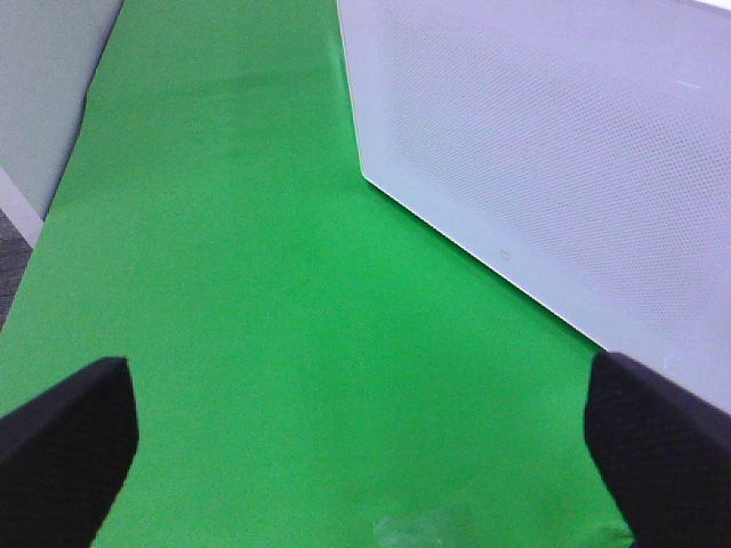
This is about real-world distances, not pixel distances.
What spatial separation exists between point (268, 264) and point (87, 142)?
1.072ft

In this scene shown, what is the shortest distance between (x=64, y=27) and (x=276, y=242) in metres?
0.45

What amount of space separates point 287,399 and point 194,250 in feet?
0.61

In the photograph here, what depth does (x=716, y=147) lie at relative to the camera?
0.822 ft

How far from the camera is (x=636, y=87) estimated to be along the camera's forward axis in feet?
0.87

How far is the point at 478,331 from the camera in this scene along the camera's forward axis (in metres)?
0.42

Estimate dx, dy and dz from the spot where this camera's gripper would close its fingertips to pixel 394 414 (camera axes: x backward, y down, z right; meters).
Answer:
(-0.268, 0.083, 0.022)

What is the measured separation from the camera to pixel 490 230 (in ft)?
1.40

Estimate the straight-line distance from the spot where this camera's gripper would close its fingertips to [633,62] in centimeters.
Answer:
22.1

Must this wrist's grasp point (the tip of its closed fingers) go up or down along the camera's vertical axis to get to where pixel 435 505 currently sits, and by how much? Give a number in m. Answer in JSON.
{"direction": "down", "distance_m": 0.125}

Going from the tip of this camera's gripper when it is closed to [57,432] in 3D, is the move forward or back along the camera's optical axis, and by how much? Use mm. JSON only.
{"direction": "back", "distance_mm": 29}

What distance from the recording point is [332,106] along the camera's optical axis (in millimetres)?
649

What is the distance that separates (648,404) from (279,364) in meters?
0.35

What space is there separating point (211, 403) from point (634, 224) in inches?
12.10

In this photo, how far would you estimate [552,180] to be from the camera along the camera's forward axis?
344 millimetres

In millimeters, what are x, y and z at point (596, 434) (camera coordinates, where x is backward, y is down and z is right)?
(-117, 38, 48)

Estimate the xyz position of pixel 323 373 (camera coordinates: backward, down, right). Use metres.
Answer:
(-0.418, 0.093, -0.029)

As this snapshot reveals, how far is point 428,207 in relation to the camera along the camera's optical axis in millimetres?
479

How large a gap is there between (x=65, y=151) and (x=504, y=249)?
20.85 inches

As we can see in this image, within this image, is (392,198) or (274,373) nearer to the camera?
(274,373)

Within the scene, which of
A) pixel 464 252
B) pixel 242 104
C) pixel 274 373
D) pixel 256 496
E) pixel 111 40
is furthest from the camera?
pixel 111 40

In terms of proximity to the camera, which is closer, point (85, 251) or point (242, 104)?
point (85, 251)

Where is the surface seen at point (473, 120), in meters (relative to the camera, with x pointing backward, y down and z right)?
(-0.372, -0.085, 0.072)

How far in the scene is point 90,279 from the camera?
1.705 ft

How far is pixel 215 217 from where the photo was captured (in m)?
0.55

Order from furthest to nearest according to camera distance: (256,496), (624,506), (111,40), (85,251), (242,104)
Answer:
(111,40)
(242,104)
(85,251)
(256,496)
(624,506)

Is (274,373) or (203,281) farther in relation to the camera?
(203,281)
